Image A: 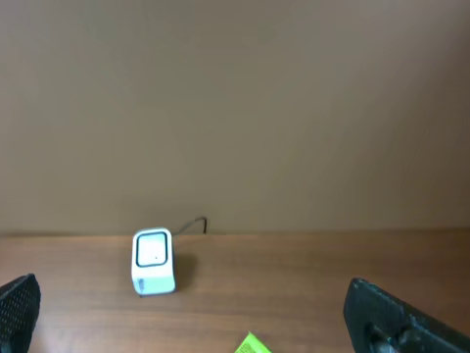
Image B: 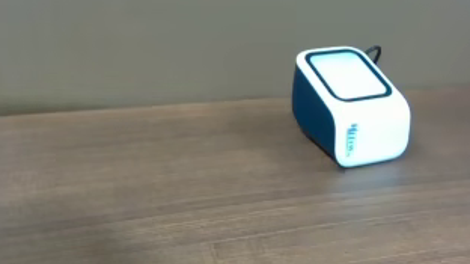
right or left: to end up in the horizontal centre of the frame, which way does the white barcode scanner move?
Left.
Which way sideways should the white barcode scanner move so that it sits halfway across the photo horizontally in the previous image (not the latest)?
Right.
